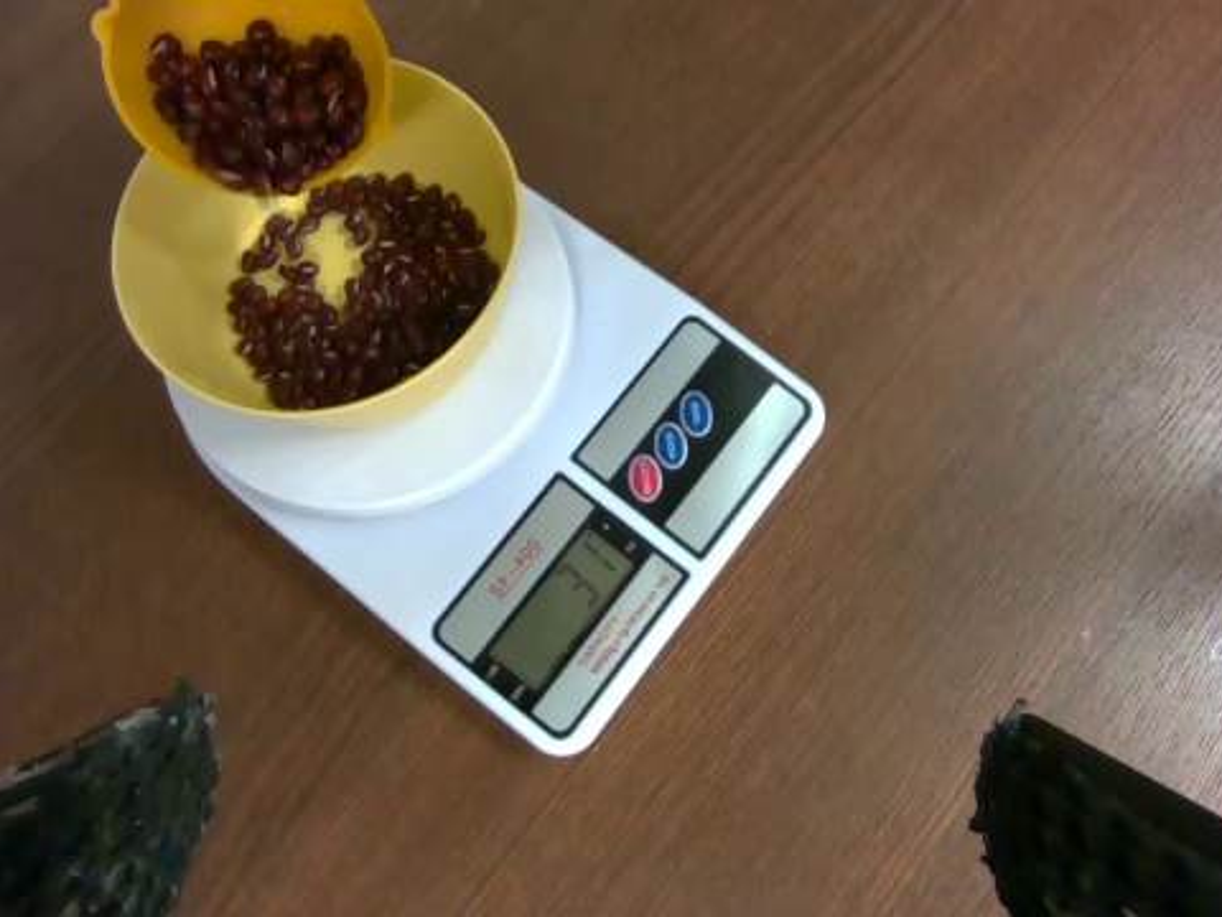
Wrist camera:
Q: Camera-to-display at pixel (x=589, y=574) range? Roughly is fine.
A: ~273 millimetres.
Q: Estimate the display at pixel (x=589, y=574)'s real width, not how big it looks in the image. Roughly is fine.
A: ~21 millimetres.
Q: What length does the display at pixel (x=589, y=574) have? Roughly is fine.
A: ~52 millimetres.
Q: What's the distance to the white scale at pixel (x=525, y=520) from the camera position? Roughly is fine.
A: ~275 millimetres.
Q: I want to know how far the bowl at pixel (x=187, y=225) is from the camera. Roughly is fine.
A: ~261 millimetres.
